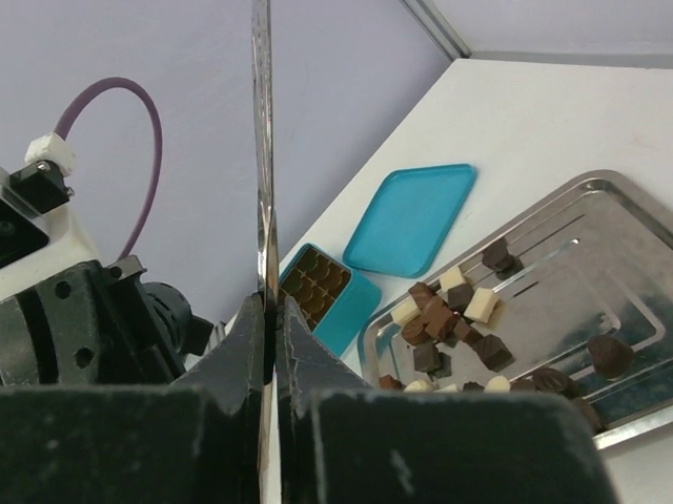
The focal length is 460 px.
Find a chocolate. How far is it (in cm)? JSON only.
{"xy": [609, 351], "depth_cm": 36.5}
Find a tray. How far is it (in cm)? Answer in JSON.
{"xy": [621, 277], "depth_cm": 40.1}
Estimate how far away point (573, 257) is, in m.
0.45
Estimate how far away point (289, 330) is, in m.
0.11
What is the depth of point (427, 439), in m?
0.03
